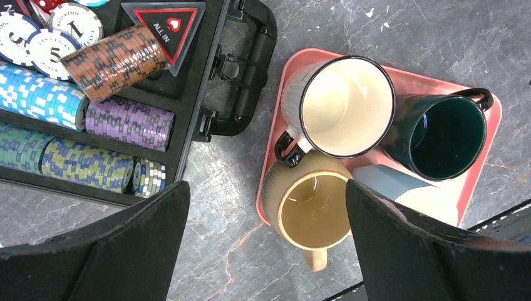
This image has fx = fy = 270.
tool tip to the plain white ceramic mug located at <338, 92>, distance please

roughly 8.1 inches

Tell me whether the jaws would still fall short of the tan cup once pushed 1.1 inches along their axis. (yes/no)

yes

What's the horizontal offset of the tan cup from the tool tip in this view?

right by 2.4 inches

